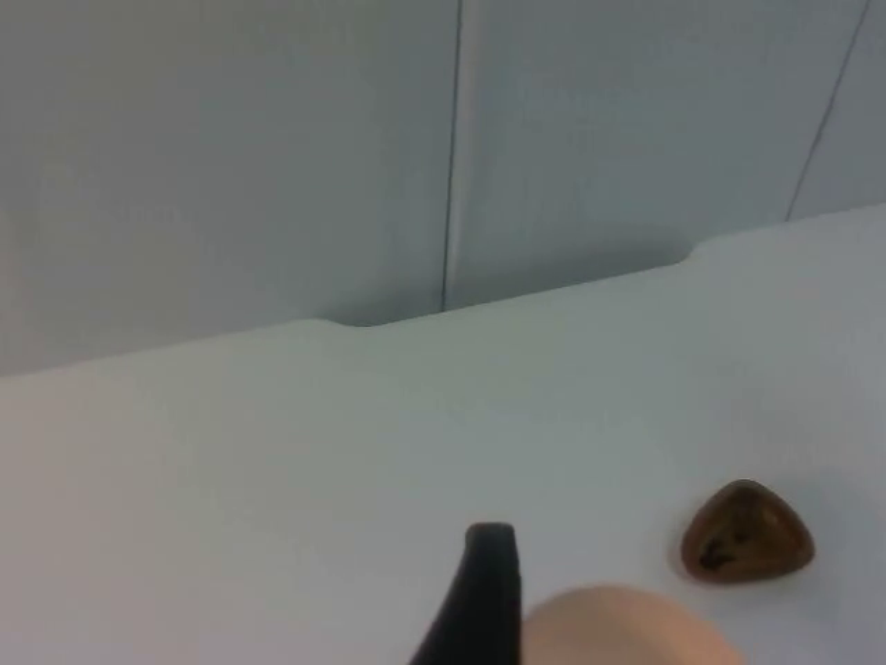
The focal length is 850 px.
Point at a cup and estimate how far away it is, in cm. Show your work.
Location: (748, 532)
Opposite edges: (681, 540), (803, 523)
Apparent size = √((803 - 681)² + (540 - 523)²) = 123 px
Physical size ≈ 8.4 cm
Depth = focal length × physical size / apparent size = 850 × 8.4 / 123 = 58.0 cm
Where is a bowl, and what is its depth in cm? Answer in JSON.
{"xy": [622, 632], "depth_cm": 48.8}
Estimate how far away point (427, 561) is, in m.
0.579
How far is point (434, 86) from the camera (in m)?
0.637
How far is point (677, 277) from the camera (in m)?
0.828
